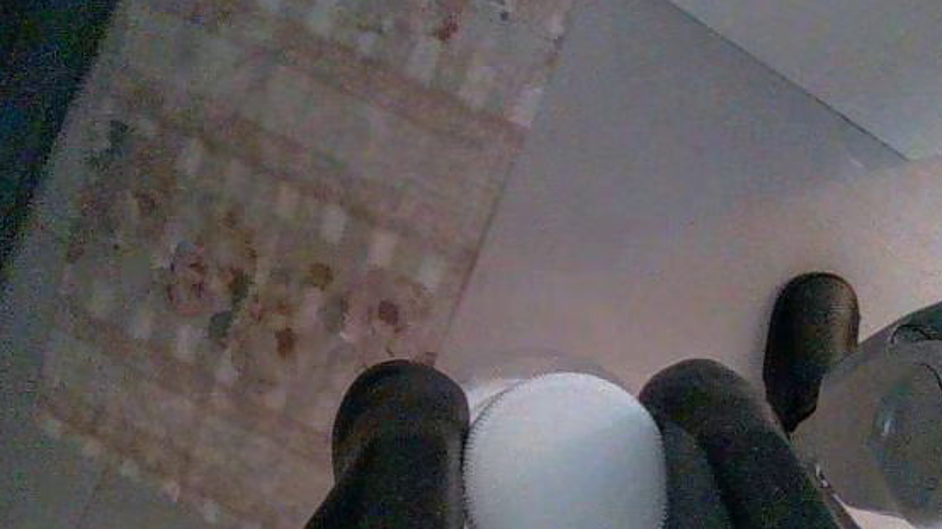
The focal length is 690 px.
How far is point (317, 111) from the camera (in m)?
0.645
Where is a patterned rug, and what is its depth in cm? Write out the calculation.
Pixel: (301, 135)
Edge pixels: (71, 115), (466, 276)
Apparent span = √((466 - 71)² + (276 - 115)²) = 427 px
True span ≈ 43.6 cm
Depth = focal length × true span / apparent span = 690 × 43.6 / 427 = 70.5 cm
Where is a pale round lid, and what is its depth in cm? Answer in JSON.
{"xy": [565, 466], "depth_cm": 8.9}
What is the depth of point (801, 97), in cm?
56.4
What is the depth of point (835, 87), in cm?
51.2
